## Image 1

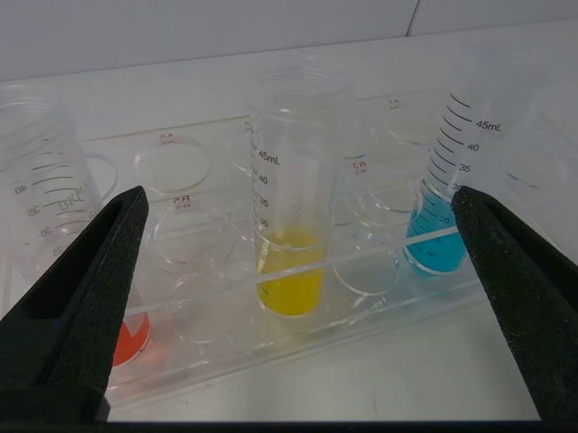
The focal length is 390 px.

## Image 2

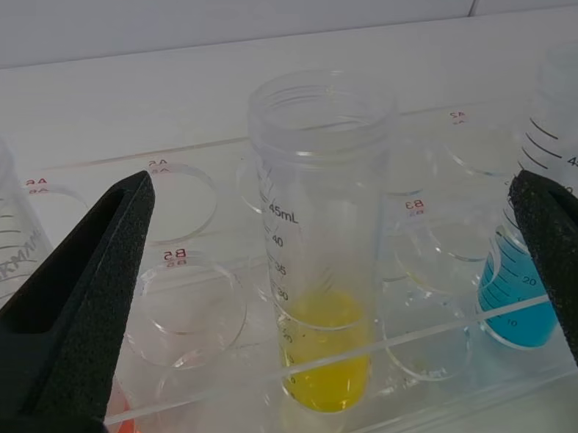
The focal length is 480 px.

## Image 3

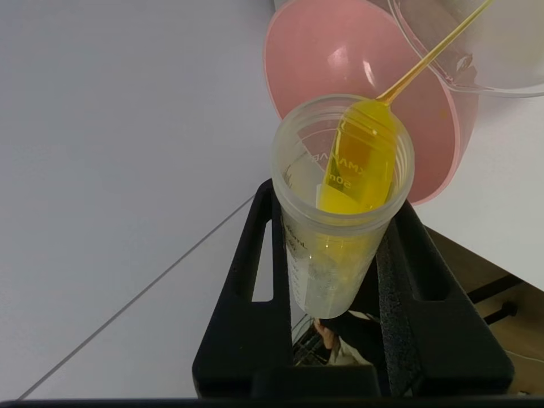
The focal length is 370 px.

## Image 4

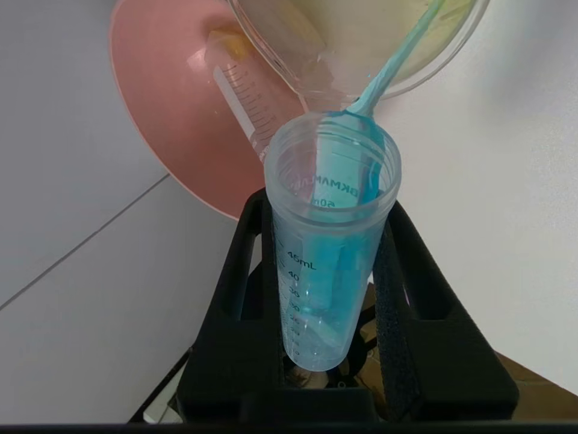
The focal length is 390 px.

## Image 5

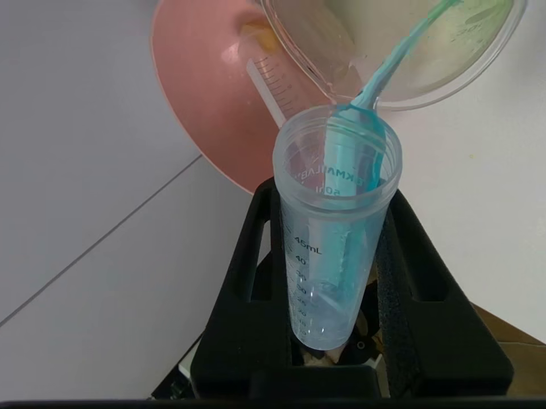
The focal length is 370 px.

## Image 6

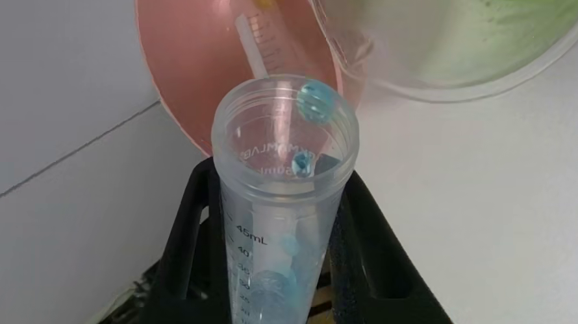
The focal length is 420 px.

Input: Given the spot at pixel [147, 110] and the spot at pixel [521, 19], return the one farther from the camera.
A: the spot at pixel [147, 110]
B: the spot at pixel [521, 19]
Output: A
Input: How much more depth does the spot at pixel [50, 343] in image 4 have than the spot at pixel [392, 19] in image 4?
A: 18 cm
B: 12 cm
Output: A
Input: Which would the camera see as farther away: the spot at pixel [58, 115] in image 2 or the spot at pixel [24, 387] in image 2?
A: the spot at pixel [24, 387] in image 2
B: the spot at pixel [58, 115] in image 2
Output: B
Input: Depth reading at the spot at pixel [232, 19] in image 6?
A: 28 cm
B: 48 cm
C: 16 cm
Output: A
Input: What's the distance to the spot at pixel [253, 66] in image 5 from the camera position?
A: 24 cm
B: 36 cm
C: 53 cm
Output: A
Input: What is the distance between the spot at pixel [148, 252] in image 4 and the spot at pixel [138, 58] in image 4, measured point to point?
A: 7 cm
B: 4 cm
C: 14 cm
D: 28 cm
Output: D
